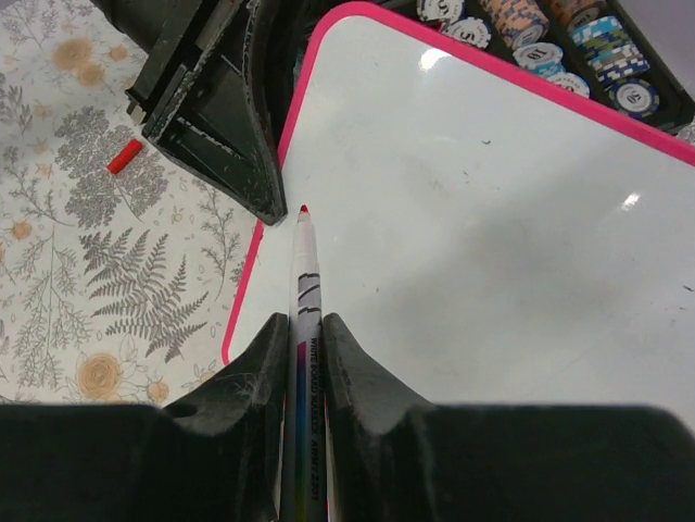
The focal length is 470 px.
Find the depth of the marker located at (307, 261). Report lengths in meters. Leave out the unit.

0.153

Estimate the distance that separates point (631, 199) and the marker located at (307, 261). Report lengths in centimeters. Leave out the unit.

13.6

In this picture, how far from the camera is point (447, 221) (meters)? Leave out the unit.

0.235

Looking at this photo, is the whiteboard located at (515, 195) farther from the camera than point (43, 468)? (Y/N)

Y.

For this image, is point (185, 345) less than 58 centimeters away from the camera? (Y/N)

Y.

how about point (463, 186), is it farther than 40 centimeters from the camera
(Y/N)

N.

